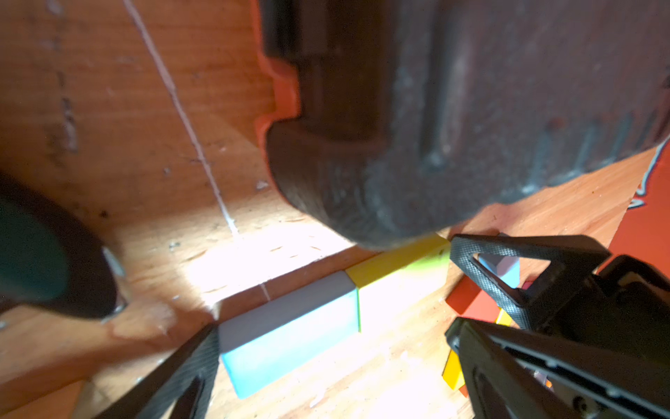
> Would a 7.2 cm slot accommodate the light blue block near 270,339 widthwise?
yes
